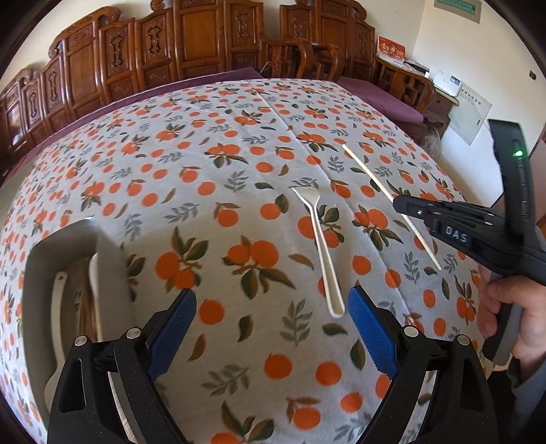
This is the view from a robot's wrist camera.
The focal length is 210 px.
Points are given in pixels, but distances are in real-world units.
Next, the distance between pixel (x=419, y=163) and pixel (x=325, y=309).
33.9 centimetres
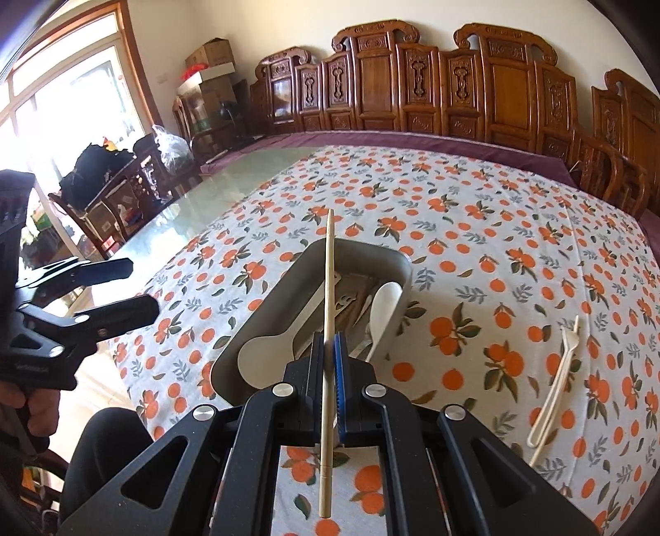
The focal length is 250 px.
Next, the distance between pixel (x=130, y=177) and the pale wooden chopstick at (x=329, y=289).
127.6 centimetres
